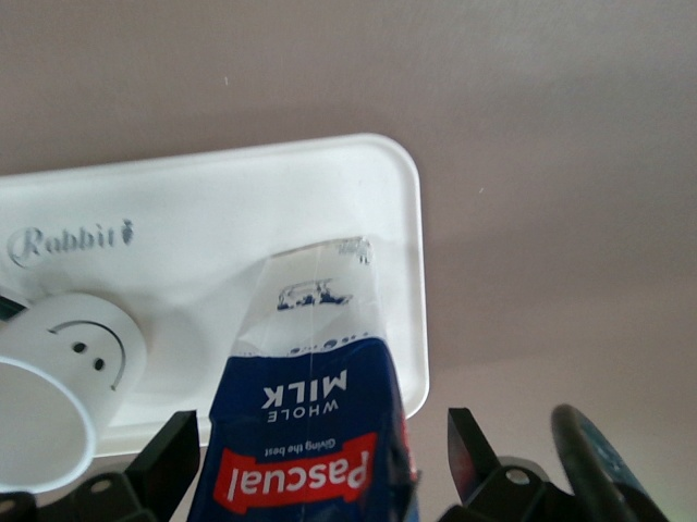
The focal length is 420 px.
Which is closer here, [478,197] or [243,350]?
[243,350]

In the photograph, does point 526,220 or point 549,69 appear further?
point 526,220

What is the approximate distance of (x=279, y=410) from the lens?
0.144 m

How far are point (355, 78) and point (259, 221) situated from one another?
10.5 centimetres

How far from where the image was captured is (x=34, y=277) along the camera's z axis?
27.7 cm

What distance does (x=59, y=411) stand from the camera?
261mm

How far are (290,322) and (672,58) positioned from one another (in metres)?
0.276

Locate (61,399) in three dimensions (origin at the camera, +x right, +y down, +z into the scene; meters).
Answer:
(-0.185, 0.087, 0.266)

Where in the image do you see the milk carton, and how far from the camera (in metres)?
(310, 424), 0.135 metres

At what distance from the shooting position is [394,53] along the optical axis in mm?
247

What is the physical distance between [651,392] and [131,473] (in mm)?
388

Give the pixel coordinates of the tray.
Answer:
(218, 208)

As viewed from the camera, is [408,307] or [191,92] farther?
[408,307]

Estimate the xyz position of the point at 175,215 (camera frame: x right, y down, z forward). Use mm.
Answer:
(-112, -30, 268)

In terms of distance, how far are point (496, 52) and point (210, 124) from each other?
17.7 centimetres

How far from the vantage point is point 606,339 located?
1.064 feet

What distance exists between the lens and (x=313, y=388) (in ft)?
0.493

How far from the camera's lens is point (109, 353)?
0.845 ft

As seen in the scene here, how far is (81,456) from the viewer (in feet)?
0.785
